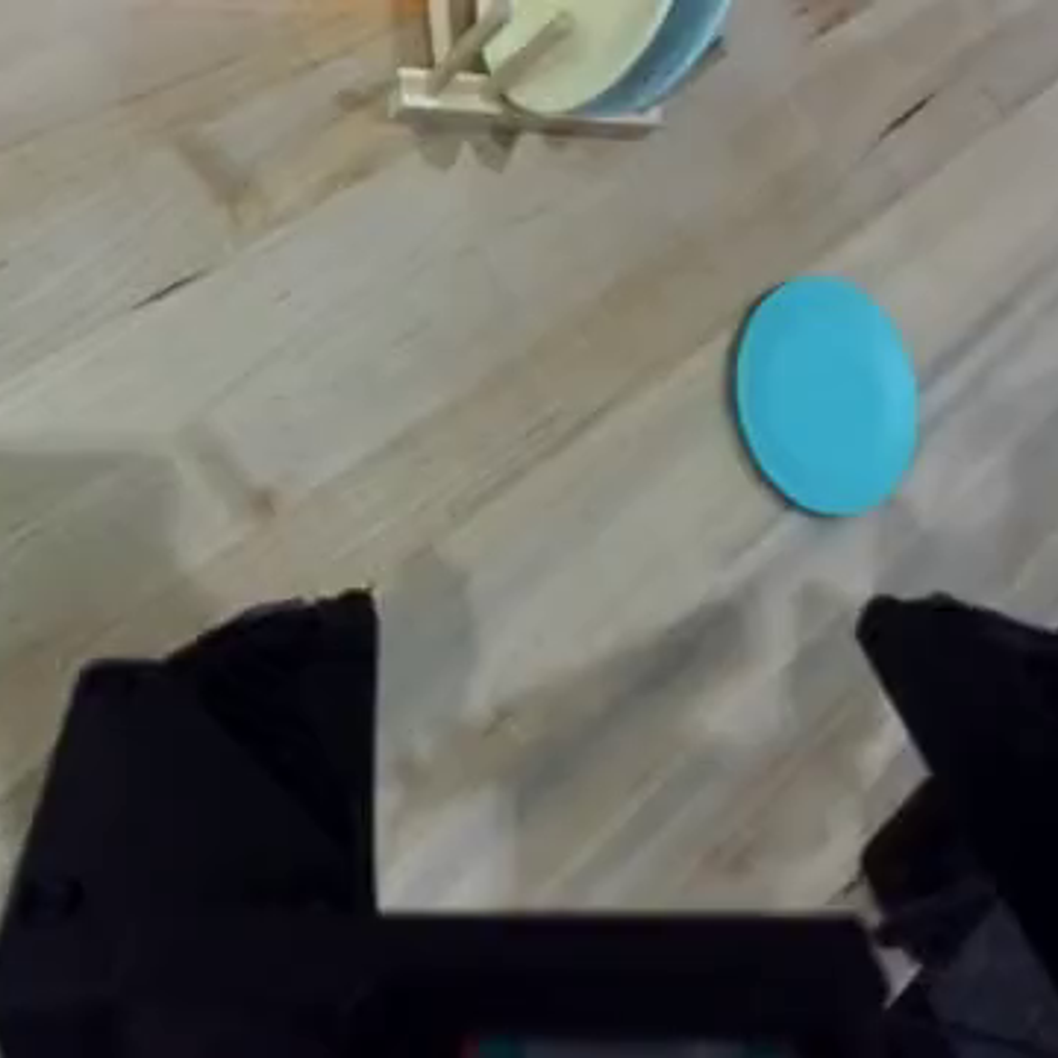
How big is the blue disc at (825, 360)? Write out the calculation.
True span ≈ 11.3 cm
Opposite edges: (825, 277), (825, 512)
Apparent span = 512 − 277 = 235 px
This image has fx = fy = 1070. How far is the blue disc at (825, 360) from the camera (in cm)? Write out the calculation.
Distance from the camera = focal length × true span / apparent span = 1070 × 11.3 / 235 = 51.5 cm
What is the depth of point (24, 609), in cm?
36.2
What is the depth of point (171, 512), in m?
0.384
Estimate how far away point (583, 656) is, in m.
0.451
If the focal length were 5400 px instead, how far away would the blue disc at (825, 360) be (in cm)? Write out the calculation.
Distance from the camera = focal length × true span / apparent span = 5400 × 11.3 / 235 = 259.7 cm
